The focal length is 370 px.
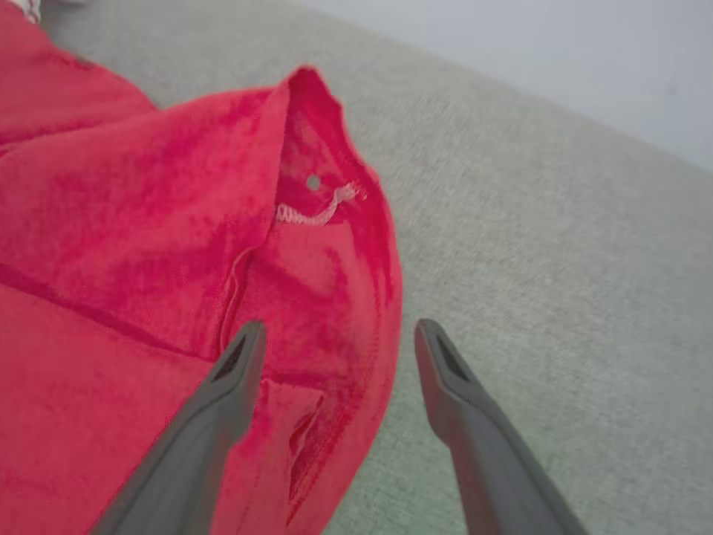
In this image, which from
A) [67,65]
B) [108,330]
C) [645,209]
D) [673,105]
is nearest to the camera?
[108,330]

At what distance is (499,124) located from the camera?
226mm

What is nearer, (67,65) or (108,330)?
(108,330)

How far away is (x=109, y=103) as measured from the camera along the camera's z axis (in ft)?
0.549

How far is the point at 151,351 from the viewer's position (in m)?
0.133

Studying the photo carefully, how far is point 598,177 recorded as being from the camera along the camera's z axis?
0.723 ft

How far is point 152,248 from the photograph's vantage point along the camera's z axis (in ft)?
0.458

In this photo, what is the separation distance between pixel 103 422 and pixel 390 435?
0.104m

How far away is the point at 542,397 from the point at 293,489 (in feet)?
0.355

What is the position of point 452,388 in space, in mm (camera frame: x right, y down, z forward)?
(21, 27, 82)

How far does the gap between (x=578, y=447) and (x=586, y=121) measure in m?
0.198

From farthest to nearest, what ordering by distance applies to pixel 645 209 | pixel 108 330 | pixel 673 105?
pixel 673 105
pixel 645 209
pixel 108 330

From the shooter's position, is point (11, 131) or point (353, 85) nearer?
point (11, 131)

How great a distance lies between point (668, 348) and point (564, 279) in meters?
0.057

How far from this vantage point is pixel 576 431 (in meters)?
0.157

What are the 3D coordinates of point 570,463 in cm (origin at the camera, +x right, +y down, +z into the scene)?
(8.6, 7.9, 15.1)

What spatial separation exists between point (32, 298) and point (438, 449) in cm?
16.7

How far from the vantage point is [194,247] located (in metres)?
0.142

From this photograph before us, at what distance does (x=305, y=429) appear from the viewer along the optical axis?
0.440 ft

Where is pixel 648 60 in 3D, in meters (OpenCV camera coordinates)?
(0.262, -0.186, 0.335)

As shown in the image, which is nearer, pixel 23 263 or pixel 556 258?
pixel 23 263

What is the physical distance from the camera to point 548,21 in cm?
33.9

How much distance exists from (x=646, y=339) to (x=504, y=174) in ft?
0.346
